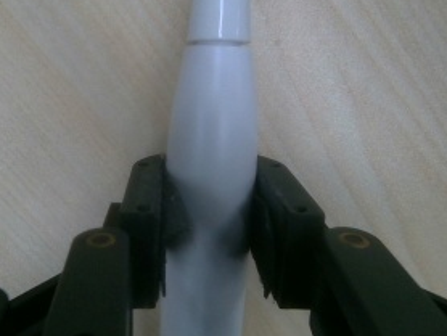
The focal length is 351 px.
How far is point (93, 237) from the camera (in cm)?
6.7
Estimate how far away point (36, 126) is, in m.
0.110
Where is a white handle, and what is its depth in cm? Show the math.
Position in the image: (214, 127)
Opposite edges: (167, 157), (256, 160)
Size in the image = sqrt((256 - 167)^2 + (160 - 157)^2) = 89 px
Physical size ≈ 2.1 cm
Depth = focal length * physical size / size in the image = 351 * 2.1 / 89 = 8.3 cm
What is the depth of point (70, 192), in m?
0.116
